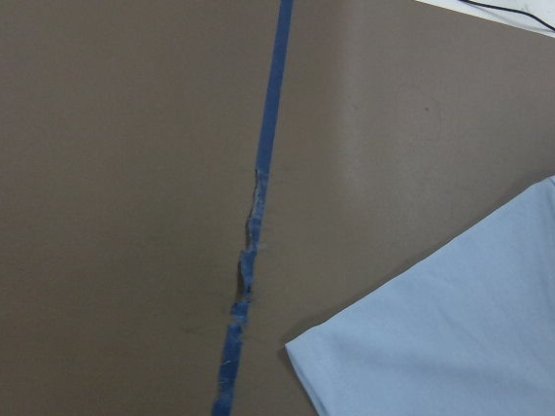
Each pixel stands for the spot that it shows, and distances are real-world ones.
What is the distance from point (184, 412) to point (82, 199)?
0.137m

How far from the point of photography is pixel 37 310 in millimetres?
244

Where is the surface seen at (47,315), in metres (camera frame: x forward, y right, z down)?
(0.244, -0.124, 0.058)

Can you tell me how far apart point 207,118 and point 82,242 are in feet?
0.380

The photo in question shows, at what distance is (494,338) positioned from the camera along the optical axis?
28.8 cm

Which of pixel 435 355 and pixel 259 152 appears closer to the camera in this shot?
pixel 435 355

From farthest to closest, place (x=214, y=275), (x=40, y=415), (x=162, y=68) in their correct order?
(x=162, y=68), (x=214, y=275), (x=40, y=415)

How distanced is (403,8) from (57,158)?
12.02 inches

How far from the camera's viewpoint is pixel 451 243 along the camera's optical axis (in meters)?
0.310

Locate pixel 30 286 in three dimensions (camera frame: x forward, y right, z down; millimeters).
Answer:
(248, -135, 43)

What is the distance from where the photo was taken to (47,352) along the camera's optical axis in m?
0.237

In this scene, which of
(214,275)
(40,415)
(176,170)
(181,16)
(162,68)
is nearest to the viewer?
(40,415)

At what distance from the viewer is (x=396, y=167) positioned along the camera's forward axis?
327 mm

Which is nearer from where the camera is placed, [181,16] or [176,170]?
[176,170]

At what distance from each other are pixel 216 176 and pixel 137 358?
0.120 metres

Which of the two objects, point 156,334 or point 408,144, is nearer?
point 156,334

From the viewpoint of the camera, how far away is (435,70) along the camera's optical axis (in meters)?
0.372

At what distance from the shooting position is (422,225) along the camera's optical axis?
31.1 cm

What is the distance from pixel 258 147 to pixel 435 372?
0.603 ft

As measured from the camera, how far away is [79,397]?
0.758 ft

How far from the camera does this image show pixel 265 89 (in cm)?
33.2

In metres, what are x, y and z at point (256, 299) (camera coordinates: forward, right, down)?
(0.269, -0.013, 0.055)
